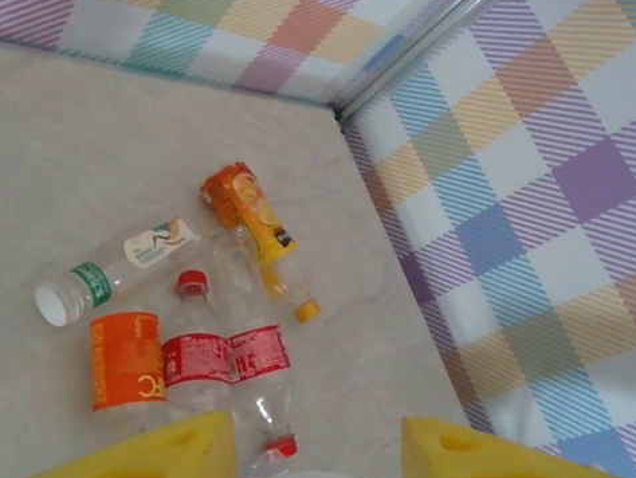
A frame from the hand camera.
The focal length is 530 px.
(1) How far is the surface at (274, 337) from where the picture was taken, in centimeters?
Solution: 53.6 cm
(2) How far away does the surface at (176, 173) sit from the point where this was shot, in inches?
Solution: 24.9 in
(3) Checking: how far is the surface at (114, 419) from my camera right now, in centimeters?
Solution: 44.3 cm
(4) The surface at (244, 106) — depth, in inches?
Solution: 30.6 in
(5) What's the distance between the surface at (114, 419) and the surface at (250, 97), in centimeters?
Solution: 51.7 cm
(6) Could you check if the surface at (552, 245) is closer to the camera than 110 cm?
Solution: yep
